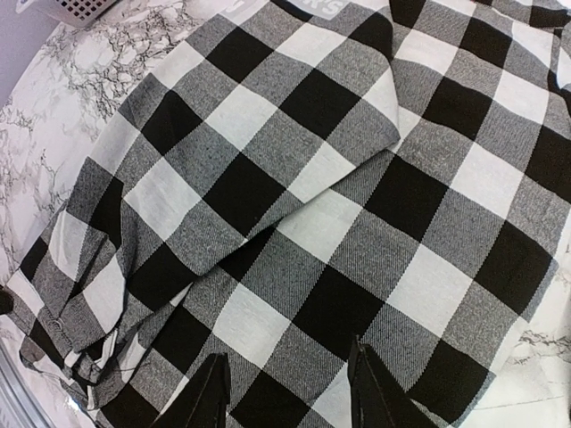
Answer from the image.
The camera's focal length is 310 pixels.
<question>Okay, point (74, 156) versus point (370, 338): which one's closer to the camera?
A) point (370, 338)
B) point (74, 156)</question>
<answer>A) point (370, 338)</answer>
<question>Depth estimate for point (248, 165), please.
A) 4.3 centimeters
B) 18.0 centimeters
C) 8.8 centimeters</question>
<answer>B) 18.0 centimeters</answer>
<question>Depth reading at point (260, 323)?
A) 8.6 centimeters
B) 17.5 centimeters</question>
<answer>B) 17.5 centimeters</answer>
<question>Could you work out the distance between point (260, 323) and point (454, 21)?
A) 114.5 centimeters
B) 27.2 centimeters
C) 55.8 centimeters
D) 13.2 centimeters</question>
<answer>B) 27.2 centimeters</answer>
